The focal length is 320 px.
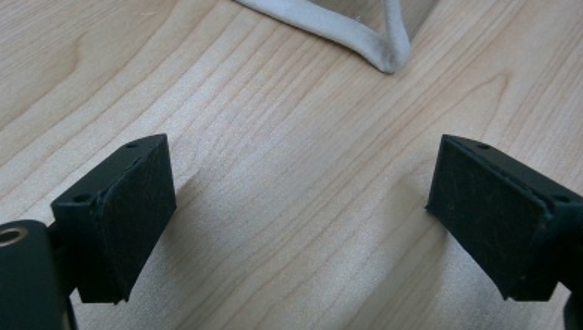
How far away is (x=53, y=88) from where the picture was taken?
0.376ft

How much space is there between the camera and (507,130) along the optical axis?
0.387 ft

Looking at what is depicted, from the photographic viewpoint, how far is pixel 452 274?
97 mm

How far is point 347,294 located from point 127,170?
0.068 m

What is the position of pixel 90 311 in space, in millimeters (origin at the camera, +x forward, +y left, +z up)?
(87, 56, -41)

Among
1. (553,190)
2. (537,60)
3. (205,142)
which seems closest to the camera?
(553,190)

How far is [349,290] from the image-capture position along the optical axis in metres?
0.094

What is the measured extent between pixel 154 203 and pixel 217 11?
0.091m

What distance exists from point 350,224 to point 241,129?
49mm

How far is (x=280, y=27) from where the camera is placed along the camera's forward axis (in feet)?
0.431

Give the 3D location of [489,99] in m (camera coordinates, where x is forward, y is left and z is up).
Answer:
(0.123, -0.074, 0.025)

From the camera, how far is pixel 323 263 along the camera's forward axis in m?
0.096

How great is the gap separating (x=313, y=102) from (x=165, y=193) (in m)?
0.061

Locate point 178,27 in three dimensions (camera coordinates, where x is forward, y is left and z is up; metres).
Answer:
(0.129, 0.046, 0.056)

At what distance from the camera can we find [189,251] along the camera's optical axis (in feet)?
0.314

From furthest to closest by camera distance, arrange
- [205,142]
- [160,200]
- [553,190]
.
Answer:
[205,142], [160,200], [553,190]

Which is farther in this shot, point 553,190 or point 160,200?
point 160,200

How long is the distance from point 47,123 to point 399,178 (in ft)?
0.403

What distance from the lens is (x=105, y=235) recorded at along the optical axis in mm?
60

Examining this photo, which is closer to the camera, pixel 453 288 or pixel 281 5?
pixel 453 288

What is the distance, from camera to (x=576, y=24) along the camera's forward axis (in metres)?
0.140

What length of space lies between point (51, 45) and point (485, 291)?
0.571 feet
